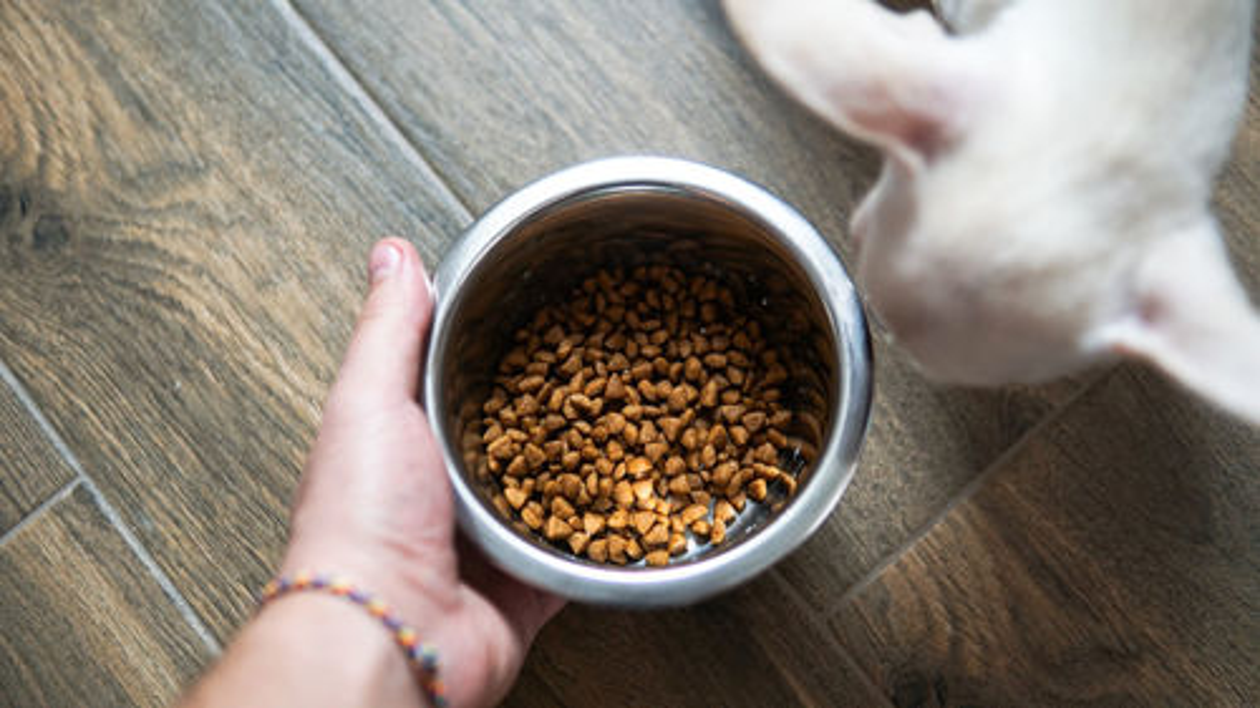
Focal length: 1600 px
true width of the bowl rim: 14.9 cm
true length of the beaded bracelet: 6.6 cm
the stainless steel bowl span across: 16.0 cm
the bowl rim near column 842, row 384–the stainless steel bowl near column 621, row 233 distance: 11.1 cm
